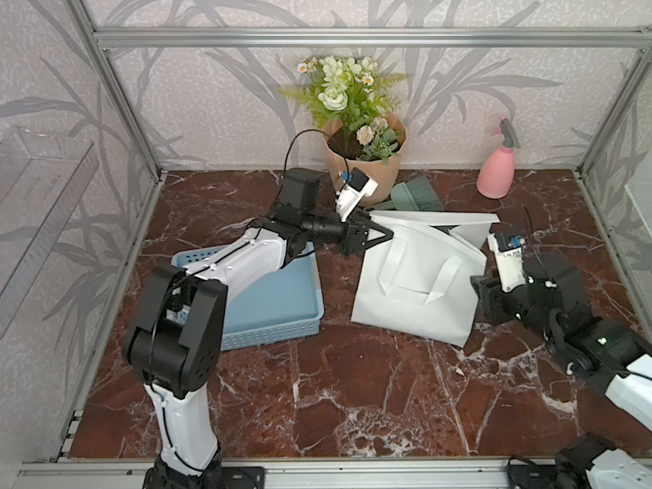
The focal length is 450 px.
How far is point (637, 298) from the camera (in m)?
1.038
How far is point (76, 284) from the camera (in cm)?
94.1
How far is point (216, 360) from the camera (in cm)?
54.4
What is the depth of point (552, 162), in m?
1.281
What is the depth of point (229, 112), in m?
1.137
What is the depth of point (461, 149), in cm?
124.0
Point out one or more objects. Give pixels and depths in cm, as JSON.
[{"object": "white insulated delivery bag", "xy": [417, 280], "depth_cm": 86.7}, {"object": "green garden trowel", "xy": [418, 194], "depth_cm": 116.0}, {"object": "pink spray bottle", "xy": [496, 180], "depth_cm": 114.6}, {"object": "potted white flower plant", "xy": [352, 99], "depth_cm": 94.3}]
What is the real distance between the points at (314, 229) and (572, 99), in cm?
76.0
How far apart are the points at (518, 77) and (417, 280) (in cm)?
56.0
